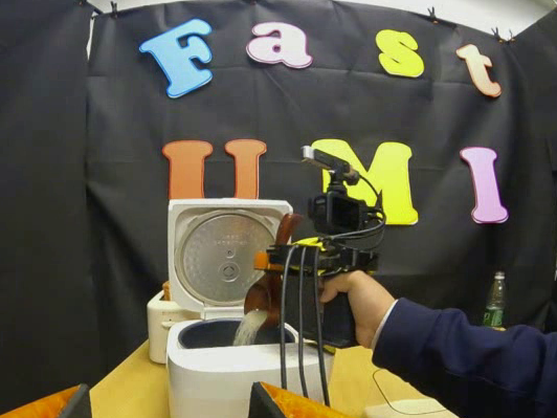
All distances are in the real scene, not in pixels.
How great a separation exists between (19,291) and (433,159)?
4.553 feet

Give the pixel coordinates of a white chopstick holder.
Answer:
(162, 328)

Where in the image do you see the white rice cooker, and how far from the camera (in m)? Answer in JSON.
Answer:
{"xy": [236, 380], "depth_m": 0.355}

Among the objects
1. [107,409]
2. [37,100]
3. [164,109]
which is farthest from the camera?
[164,109]

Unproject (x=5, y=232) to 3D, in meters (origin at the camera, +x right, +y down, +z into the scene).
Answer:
(-0.688, 0.050, 0.646)

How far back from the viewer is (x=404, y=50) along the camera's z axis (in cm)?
111.6

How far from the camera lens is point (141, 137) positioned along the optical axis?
3.373 ft

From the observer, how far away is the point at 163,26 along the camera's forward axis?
108.6 centimetres

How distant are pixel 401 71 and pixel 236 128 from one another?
68.5 centimetres

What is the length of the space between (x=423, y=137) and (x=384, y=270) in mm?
540

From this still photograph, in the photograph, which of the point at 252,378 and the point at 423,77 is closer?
the point at 252,378

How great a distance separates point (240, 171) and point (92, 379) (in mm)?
939

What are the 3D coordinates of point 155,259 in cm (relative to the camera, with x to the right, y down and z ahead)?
(-38.0, 17.6, 97.6)

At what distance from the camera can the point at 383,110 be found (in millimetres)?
1103

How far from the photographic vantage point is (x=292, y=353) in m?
0.403

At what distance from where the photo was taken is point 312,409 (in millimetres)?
113

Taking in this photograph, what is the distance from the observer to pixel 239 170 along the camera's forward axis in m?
1.051

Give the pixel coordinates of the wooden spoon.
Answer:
[265, 286]

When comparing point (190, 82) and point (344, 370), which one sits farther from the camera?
point (190, 82)

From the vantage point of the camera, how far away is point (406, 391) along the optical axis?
1.856ft
